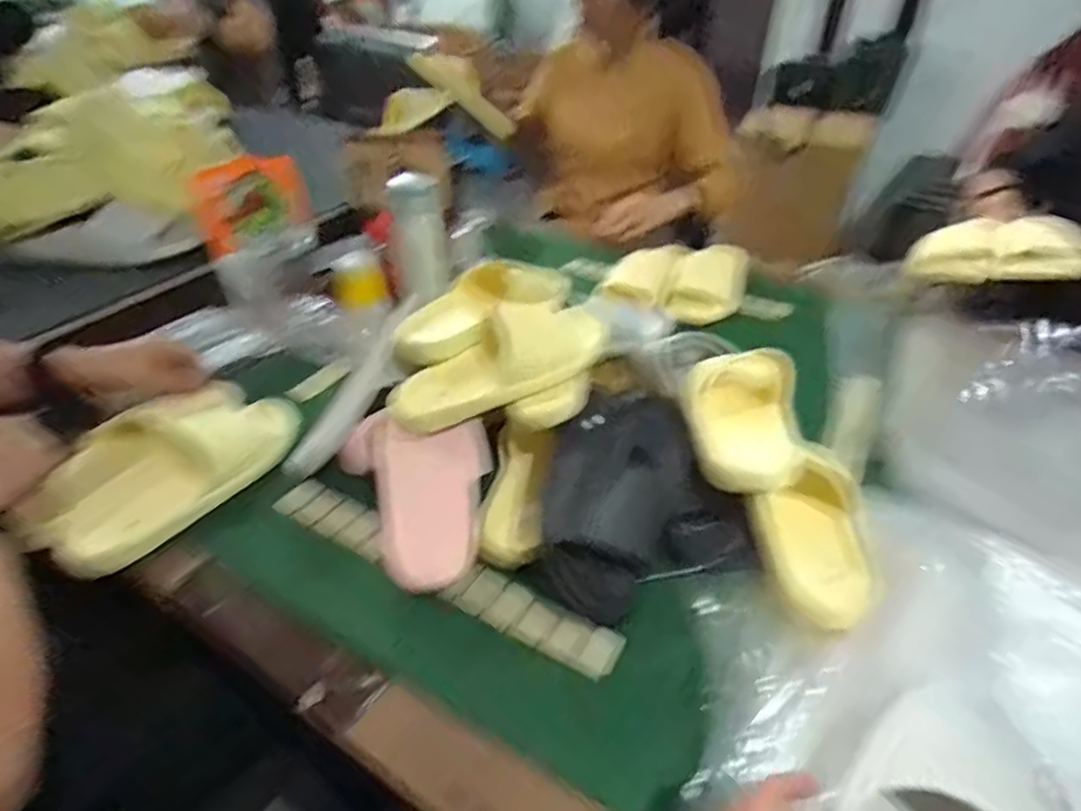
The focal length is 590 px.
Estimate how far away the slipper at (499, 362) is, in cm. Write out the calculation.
Edges: (388, 398), (588, 387)
Physical size parallel to the image plane ≈ 23.2 cm
Size in the image = √((588 − 388)² + (398 − 387)²) = 200 px
Distance from the camera = focal length × physical size / size in the image = 590 × 23.2 / 200 = 68.4 cm
